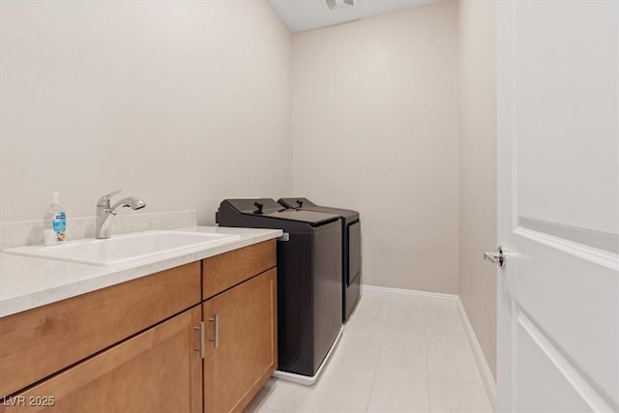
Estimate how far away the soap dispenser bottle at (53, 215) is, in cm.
116.4
